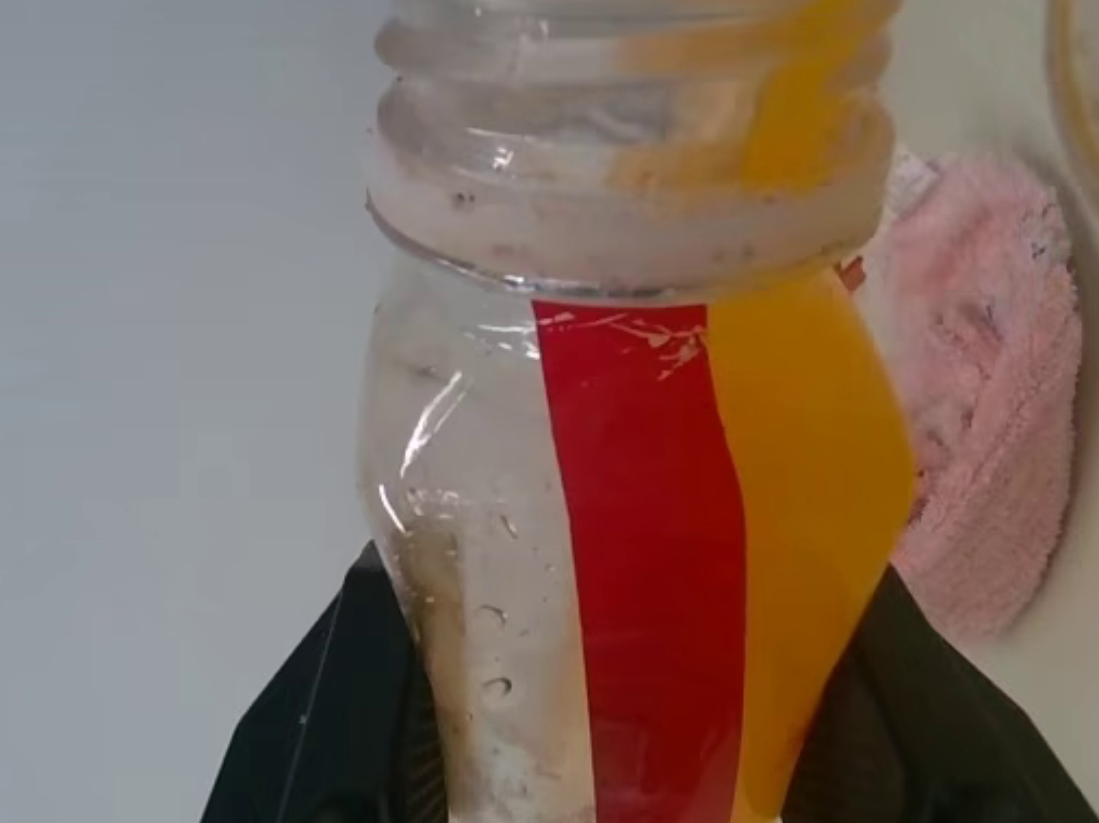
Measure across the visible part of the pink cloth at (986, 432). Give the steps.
Actual size ≈ 18.3 cm
Edge pixels: (970, 156), (998, 632)
Size in the image = √((998 - 970)² + (632 - 156)²) = 477 px
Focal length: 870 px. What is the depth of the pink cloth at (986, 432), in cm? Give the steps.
Depth = focal length × actual size / size in the image = 870 × 18.3 / 477 = 33.4 cm
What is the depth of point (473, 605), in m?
0.07
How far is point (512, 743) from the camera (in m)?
0.07
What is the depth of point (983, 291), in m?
0.32
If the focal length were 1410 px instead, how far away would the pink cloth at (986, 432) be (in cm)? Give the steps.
Depth = focal length × actual size / size in the image = 1410 × 18.3 / 477 = 54.1 cm
